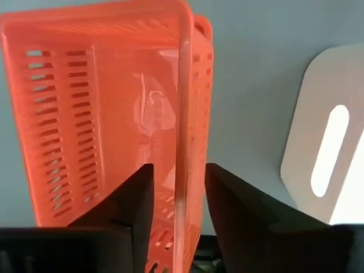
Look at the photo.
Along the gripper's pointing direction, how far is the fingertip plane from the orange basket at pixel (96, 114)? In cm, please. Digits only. 8.3
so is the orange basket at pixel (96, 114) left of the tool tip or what Yep
